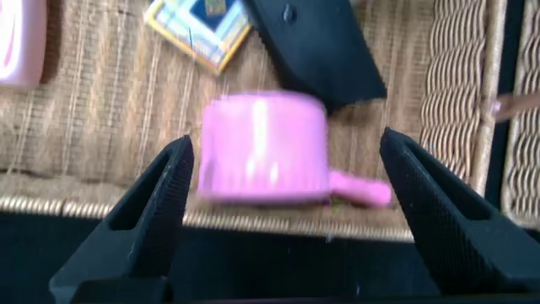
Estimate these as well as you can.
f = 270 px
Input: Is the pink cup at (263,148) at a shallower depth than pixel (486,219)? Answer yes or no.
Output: no
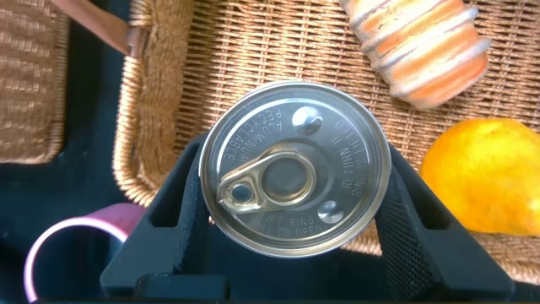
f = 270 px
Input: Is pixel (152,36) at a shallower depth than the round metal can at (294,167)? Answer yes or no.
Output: no
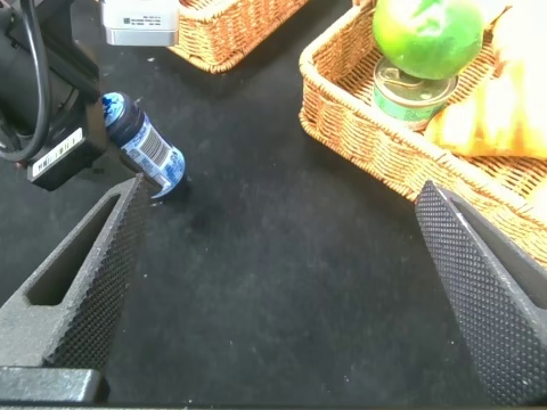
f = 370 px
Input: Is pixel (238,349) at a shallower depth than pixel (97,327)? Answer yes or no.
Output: no
